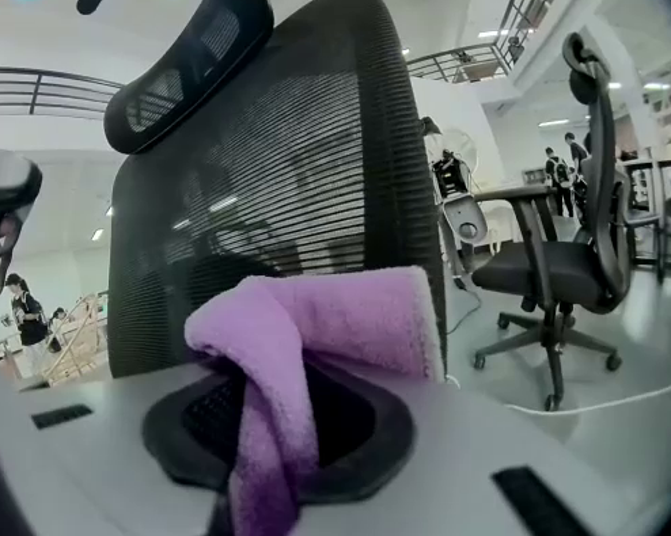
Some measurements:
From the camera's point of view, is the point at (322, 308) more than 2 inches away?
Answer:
Yes
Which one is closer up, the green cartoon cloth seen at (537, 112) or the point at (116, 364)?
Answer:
Green cartoon cloth not found
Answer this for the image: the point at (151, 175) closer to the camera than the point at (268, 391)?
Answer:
No
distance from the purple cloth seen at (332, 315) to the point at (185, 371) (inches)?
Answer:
2.7 inches
